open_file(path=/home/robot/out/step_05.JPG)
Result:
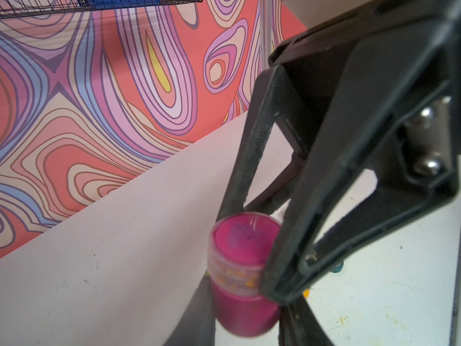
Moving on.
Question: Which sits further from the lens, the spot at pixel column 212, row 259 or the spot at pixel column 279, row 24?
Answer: spot at pixel column 279, row 24

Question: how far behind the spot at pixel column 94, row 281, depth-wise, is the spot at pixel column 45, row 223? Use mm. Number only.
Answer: 117

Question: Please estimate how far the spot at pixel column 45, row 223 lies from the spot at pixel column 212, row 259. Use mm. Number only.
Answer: 622

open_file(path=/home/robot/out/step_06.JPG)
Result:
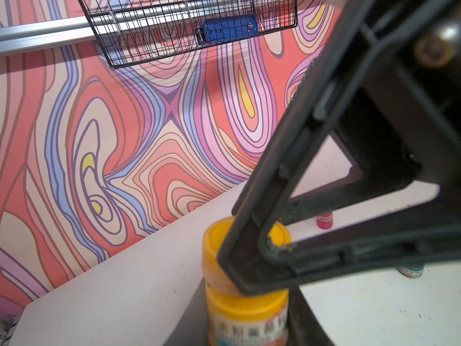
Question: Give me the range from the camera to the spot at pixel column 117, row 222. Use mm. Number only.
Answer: 533

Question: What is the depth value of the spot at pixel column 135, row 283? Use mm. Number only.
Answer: 438

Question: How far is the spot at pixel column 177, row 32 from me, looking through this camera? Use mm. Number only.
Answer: 462

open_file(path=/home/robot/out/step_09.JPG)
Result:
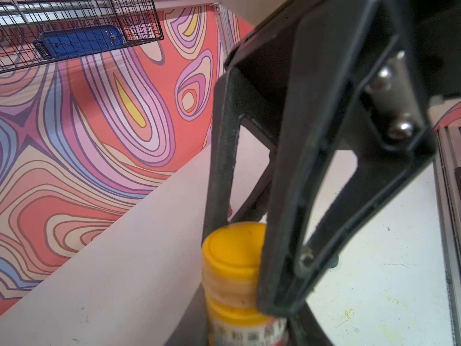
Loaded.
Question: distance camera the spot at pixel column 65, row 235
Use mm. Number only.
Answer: 508

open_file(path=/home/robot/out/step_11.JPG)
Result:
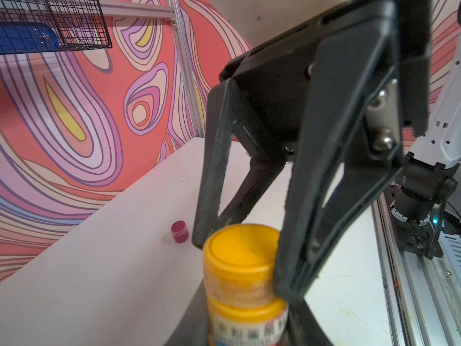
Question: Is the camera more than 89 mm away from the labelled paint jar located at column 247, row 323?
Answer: No

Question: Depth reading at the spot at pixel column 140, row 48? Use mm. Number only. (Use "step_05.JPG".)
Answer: 514

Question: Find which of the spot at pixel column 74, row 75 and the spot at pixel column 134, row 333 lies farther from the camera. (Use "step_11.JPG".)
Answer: spot at pixel column 74, row 75

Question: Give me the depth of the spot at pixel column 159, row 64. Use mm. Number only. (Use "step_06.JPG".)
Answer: 469

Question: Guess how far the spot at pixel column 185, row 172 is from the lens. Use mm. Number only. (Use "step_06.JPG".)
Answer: 575

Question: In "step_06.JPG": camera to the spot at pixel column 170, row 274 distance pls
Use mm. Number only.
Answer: 429

